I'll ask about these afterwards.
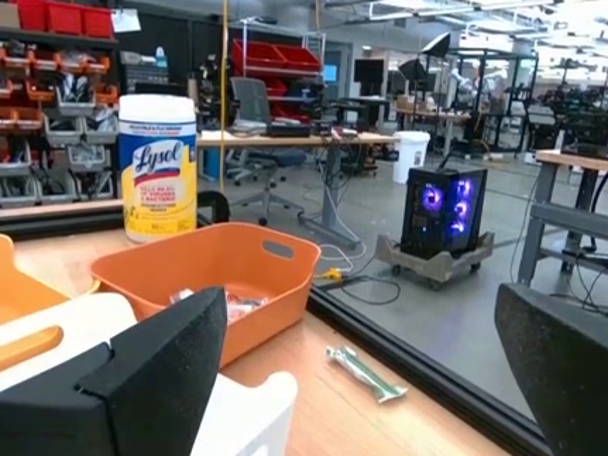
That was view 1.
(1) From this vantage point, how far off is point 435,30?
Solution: 17.5 feet
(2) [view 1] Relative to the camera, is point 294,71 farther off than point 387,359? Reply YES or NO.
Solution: YES
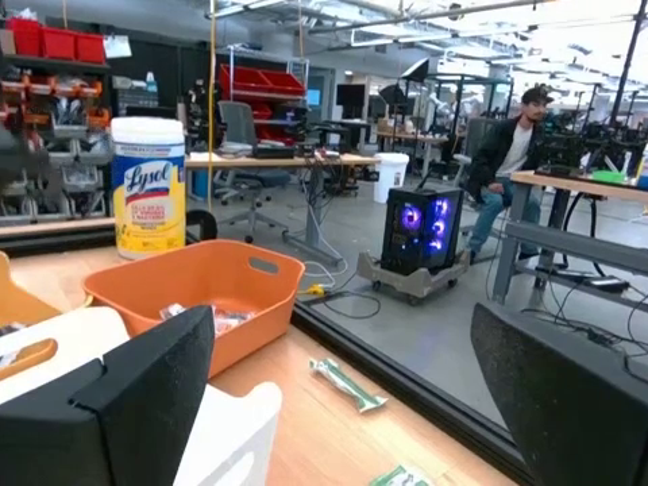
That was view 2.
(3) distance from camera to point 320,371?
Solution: 1.4 feet
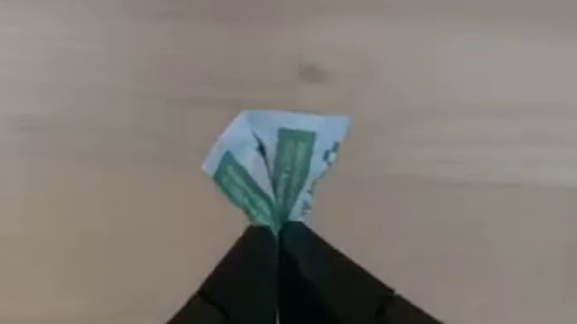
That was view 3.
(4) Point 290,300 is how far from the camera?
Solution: 0.3 feet
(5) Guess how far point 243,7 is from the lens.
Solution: 0.5 feet
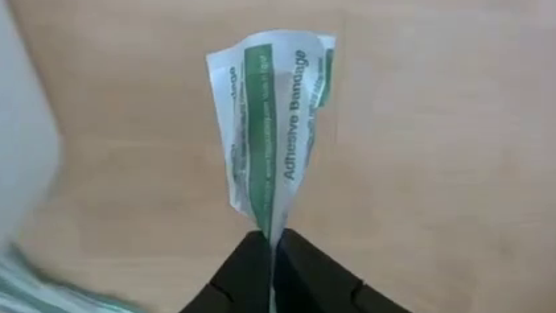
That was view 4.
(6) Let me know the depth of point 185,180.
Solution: 0.5 feet
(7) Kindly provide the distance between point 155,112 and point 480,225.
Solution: 0.5 feet
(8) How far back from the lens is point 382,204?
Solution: 0.6 feet
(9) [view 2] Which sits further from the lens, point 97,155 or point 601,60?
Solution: point 601,60
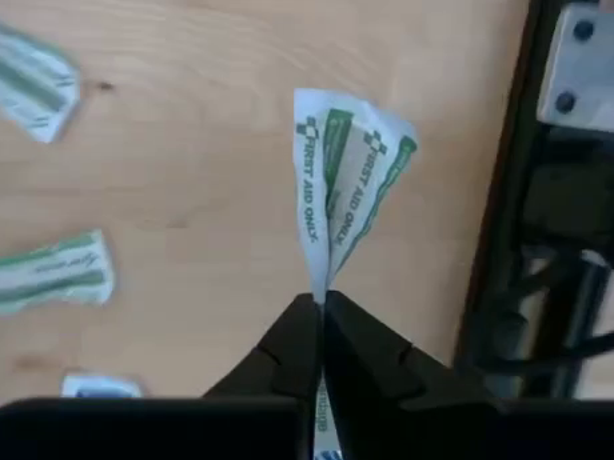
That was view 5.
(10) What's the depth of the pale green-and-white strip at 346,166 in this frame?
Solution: 0.4 feet
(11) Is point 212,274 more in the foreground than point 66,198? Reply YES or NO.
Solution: NO
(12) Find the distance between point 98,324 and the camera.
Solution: 0.6 feet
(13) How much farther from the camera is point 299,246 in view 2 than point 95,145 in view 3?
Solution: 10.1 feet
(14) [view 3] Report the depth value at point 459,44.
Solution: 0.5 feet
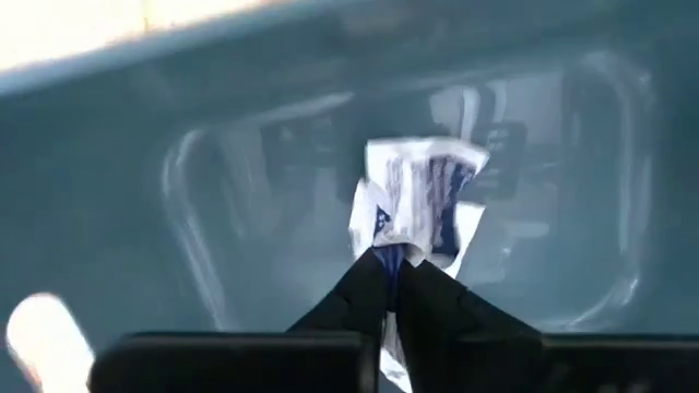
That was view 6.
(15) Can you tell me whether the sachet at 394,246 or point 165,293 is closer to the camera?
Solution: the sachet at 394,246
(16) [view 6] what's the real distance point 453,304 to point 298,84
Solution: 0.3 feet
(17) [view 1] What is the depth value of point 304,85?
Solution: 13.0 feet
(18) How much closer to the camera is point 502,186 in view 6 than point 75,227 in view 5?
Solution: 0.2 feet
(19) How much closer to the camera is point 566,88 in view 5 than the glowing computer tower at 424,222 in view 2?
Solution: 7.3 feet
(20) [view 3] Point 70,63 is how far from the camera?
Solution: 0.5 feet
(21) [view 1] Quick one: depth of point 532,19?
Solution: 16.3 feet
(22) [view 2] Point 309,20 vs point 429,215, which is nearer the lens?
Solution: point 429,215
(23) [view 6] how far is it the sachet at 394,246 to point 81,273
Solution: 0.3 feet
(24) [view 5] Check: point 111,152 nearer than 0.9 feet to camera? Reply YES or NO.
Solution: YES
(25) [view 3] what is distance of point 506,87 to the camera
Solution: 0.5 feet
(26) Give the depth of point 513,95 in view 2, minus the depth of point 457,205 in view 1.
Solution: 8.7 feet
